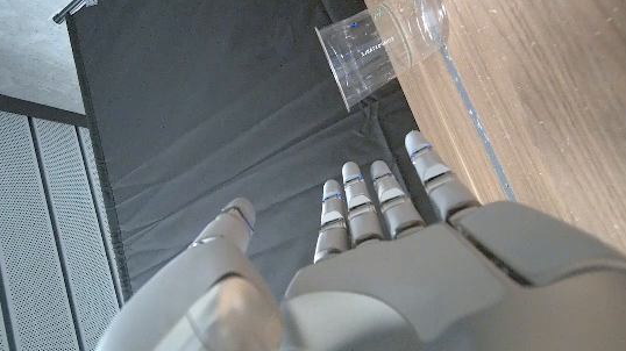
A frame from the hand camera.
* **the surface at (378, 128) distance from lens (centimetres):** 56.1
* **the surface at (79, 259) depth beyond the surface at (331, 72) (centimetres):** 67.7
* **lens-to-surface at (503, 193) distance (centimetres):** 28.1
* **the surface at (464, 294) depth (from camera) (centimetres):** 5.5
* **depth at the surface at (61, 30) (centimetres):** 109.0
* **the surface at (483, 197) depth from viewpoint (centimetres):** 34.0
